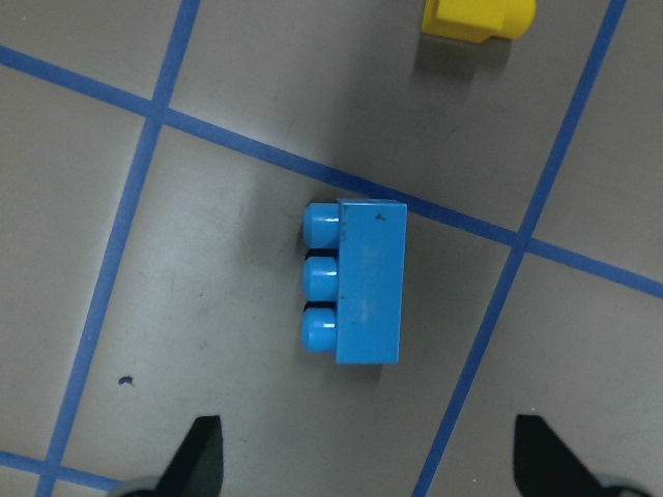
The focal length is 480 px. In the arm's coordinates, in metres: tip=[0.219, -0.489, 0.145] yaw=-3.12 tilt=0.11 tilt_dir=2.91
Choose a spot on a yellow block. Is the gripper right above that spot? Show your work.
Yellow block: at (474, 21)
Going straight down, the gripper lands at: (335, 321)
Error right in the picture ≈ 0.078 m
Error up in the picture ≈ 0.163 m
Picture right, in the arm's axes = (cos(yaw), sin(yaw)) = (cos(-3.12), sin(-3.12)) = (-1.000, -0.022)
Picture up, in the arm's axes = (-sin(yaw), cos(yaw)) = (0.022, -1.000)
Move = error right · picture right + error up · picture up = 0.078 · (-1.000, -0.022) + 0.163 · (0.022, -1.000) = (-0.074, -0.165) m
Goal = tip + move = (0.219, -0.489) + (-0.074, -0.165) = (0.145, -0.654) m
Distance to move = √((-0.074)² + (-0.165)²) = 0.181 m
Lined up (within 0.02 m)? 0.181 ≥ 0.02, so no
